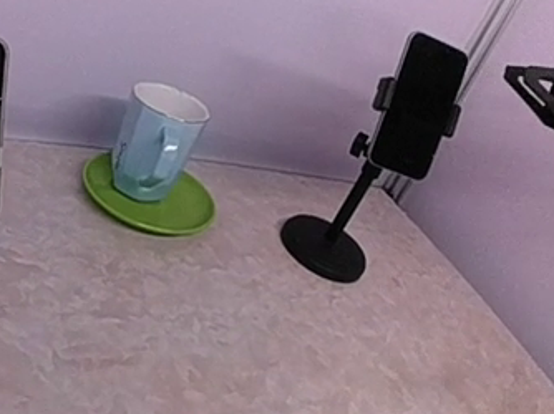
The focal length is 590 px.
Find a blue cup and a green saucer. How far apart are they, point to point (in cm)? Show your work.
Blue cup: pixel (165, 120), depth ≈ 54.7 cm
Green saucer: pixel (183, 212), depth ≈ 63.4 cm
Difference in the image plane ≈ 8.2 cm
Depth difference = 63.4 - 54.7 = 8.7 cm
Straight-line distance = sqrt(difference in the image plane^2 + depth difference^2) = sqrt(8.2^2 + 8.7^2) = 12.0 cm
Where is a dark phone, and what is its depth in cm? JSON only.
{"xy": [430, 75], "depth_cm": 53.1}
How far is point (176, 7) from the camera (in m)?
0.632
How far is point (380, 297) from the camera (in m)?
0.682
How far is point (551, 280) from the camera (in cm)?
77.8
